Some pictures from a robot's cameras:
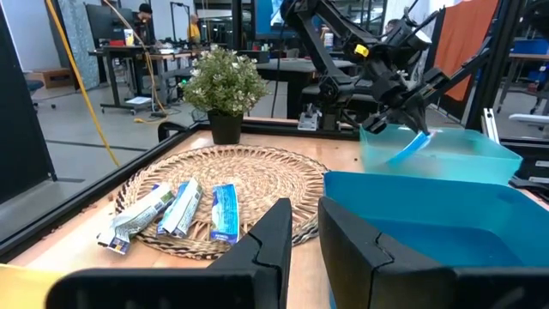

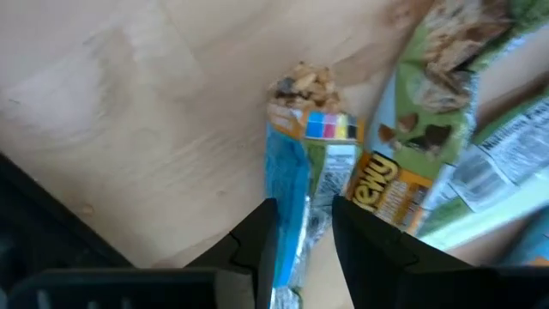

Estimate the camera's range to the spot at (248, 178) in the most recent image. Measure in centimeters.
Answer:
Looks like 12.8 centimetres.
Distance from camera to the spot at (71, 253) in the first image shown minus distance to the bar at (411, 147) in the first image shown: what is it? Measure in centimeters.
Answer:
Around -18.1 centimetres, I think.
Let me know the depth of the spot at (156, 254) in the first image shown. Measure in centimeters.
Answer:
Roughly 33.0 centimetres from the viewpoint.
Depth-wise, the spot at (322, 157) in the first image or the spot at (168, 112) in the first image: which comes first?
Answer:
The spot at (322, 157) in the first image, I think.
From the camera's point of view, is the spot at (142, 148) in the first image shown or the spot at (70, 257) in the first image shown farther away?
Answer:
That's the spot at (142, 148) in the first image shown.
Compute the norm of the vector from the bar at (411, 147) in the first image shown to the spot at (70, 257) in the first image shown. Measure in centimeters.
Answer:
About 54.0 centimetres, straight-line.
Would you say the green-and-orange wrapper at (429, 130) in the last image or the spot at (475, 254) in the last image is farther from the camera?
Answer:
The spot at (475, 254) in the last image is more distant.
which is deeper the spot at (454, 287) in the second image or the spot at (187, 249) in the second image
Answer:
Farther: the spot at (187, 249) in the second image
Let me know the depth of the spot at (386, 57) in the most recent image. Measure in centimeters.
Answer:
Roughly 10.7 centimetres.
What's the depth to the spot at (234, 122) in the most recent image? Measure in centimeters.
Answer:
11.4 centimetres from the camera.
